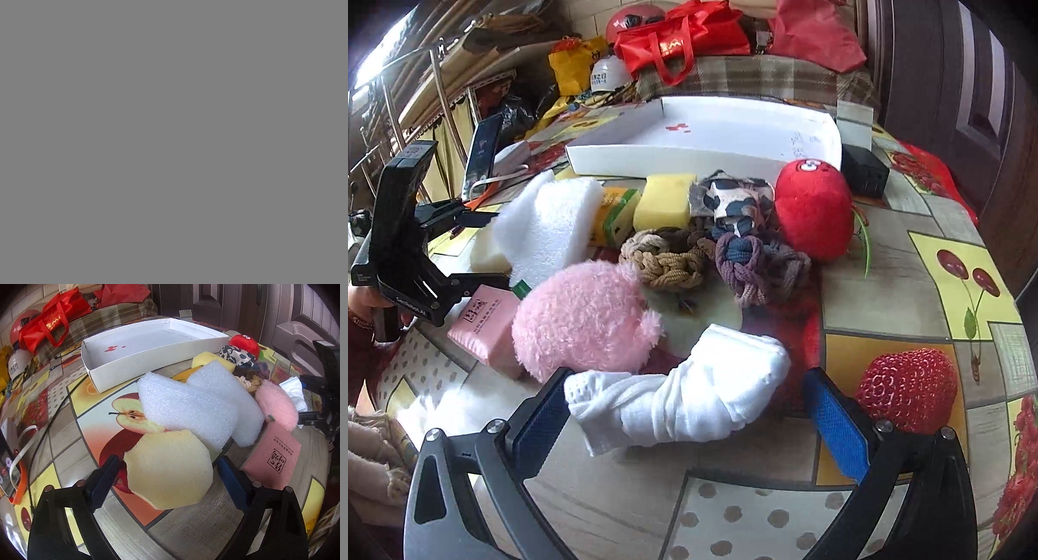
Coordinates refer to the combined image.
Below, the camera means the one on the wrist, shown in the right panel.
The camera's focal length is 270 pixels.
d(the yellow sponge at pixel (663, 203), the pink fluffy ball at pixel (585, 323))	11 centimetres.
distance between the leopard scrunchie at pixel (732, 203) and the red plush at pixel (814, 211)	5 centimetres.
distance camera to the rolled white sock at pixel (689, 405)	9 centimetres.
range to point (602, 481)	9 centimetres.
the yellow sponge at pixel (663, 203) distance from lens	18 centimetres.
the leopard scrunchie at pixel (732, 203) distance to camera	15 centimetres.
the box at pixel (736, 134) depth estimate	33 centimetres.
